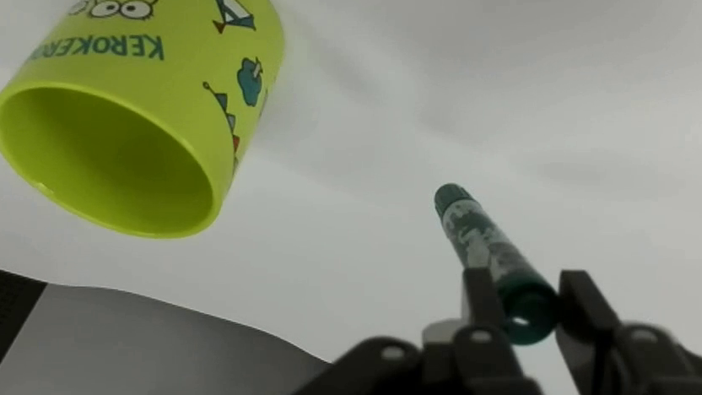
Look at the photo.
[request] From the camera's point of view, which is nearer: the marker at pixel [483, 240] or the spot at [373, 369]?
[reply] spot at [373, 369]
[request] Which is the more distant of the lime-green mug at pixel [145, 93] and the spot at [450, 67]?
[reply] spot at [450, 67]
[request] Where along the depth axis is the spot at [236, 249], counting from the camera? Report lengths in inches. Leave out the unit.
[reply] 18.1
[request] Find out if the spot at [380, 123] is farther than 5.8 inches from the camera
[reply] Yes
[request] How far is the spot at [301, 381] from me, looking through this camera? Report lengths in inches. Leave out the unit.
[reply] 35.6
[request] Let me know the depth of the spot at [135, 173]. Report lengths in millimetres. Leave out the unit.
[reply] 292
